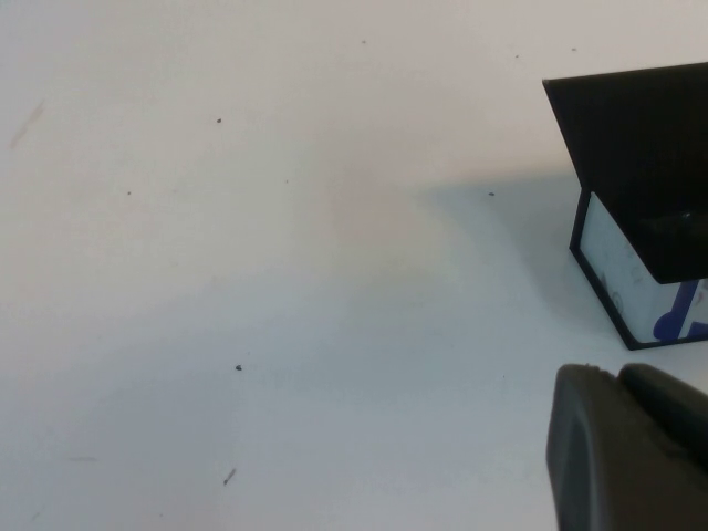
Depth-wise, which is further back, the spot at [621, 325] or the spot at [430, 154]? -> the spot at [430, 154]
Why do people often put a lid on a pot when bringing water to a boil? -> A lid traps heat and steam, so the water boils sooner.
Say which is nearer to the lens: the spot at [27, 208] or the spot at [435, 289]. -> the spot at [435, 289]
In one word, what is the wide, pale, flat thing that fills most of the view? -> Table
Looking at this photo, what's the depth of the spot at [361, 378]? -> roughly 31.6 cm
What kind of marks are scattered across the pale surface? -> Small dark specks are scattered across it.
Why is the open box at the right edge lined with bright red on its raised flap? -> The raised flap isn't red; it is black.
From this vantage point, how far off is the case @ [647, 167]? -> roughly 31.2 cm
